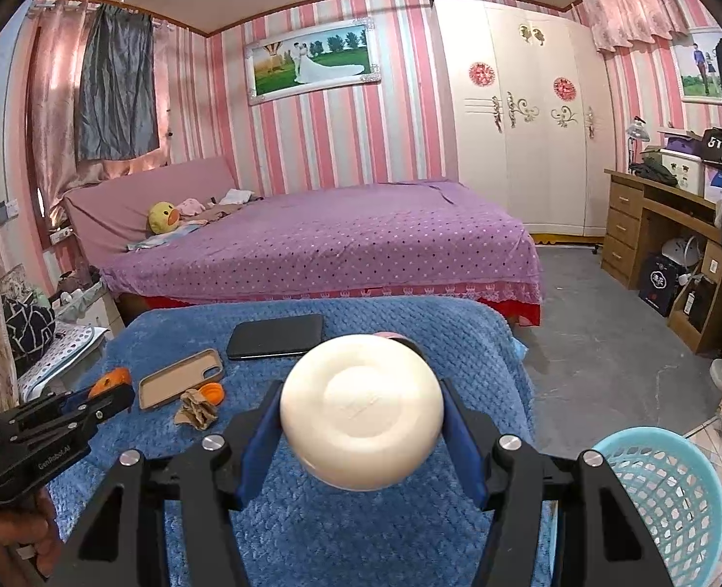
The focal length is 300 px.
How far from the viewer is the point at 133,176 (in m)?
1.573

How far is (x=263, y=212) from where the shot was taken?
6.044 feet

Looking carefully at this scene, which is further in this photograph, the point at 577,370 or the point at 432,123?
the point at 432,123

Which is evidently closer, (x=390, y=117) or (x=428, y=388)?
(x=428, y=388)

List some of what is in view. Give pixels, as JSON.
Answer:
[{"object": "light blue mesh basket", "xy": [668, 502]}]

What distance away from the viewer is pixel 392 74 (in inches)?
90.01

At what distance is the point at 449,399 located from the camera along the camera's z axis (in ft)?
0.322

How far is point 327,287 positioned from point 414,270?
0.319m

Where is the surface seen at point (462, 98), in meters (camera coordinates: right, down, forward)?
(0.759, -1.474, 1.840)

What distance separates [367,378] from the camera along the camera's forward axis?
0.101m

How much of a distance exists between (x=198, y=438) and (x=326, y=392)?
299mm

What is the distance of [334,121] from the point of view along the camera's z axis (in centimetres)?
255.7

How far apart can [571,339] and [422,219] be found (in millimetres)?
852

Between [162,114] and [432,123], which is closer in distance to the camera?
[162,114]

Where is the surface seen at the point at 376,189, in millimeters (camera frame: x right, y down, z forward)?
(115, -768, 2135)

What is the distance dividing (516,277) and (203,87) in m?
3.332

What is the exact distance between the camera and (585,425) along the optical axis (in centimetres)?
70.4

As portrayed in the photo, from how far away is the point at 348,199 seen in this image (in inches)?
70.54
